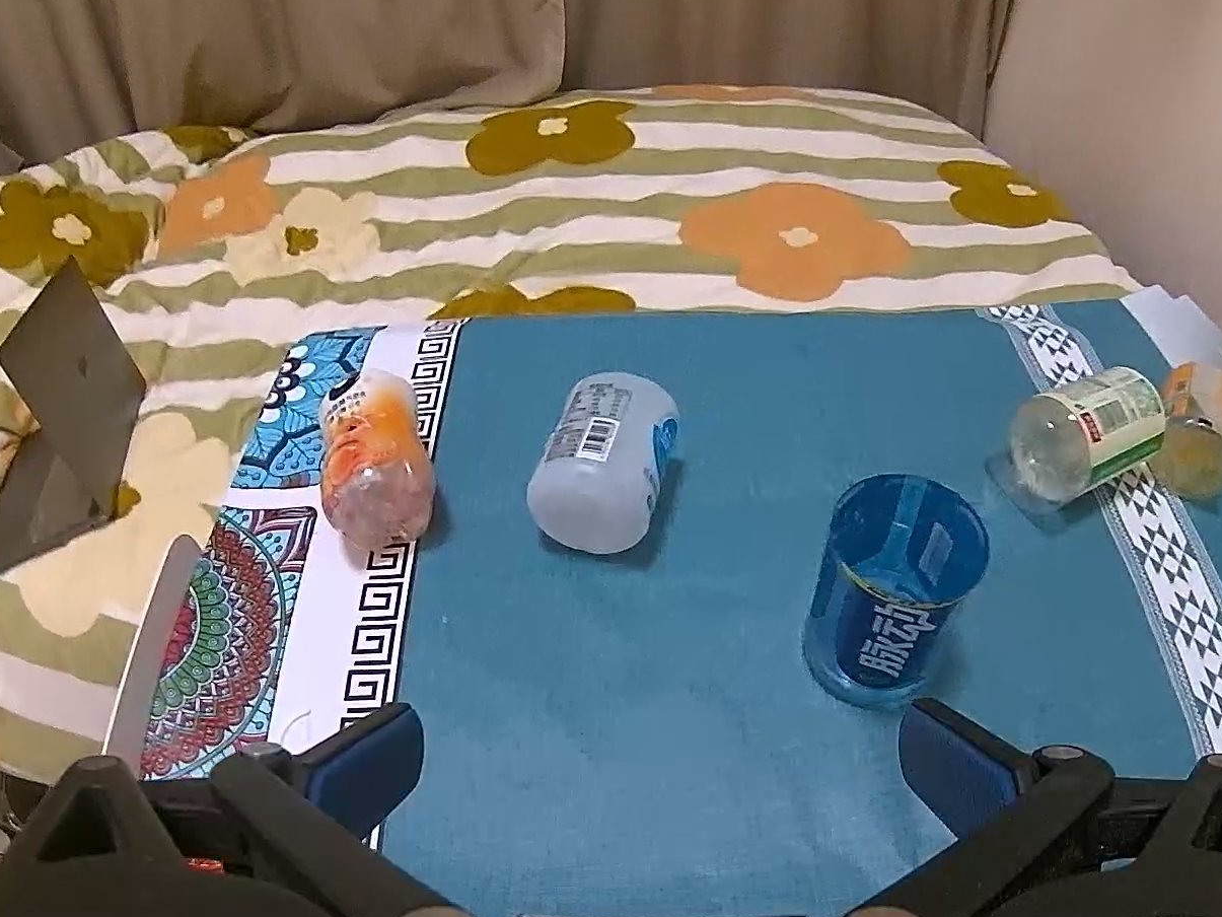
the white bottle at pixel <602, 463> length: 93 mm
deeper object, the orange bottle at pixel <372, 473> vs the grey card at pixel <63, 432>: The grey card
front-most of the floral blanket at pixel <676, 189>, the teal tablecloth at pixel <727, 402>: The teal tablecloth
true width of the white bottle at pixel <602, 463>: 59 mm
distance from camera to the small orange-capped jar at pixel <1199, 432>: 373 mm
